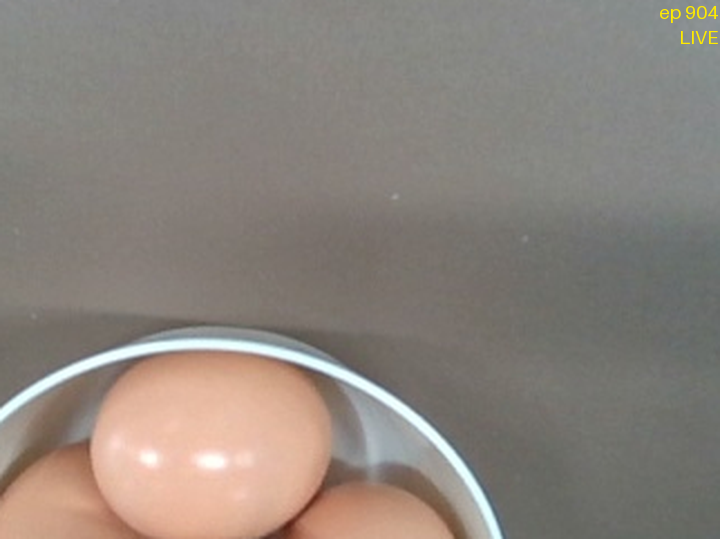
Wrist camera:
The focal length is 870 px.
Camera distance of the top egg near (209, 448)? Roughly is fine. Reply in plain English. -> The camera is separated from the top egg near (209, 448) by 6 inches.
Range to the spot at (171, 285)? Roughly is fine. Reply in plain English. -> The z-distance from the camera to the spot at (171, 285) is 8 inches.
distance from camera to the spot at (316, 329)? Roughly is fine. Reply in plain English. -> Along the camera's viewing axis, the spot at (316, 329) is 8 inches out.
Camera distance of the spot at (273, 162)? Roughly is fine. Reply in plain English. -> Seen from the camera, the spot at (273, 162) lies at a depth of 8 inches.
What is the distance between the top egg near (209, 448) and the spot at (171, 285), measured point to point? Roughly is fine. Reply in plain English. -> The spot at (171, 285) lies at a distance from the top egg near (209, 448) of about 2 inches.
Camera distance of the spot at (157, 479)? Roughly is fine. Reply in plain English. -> In this image, the depth of the spot at (157, 479) is roughly 6 inches.
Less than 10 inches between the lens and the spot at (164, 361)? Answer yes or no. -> Yes
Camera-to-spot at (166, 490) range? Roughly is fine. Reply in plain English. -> The distance from the camera to the spot at (166, 490) is 6 inches.
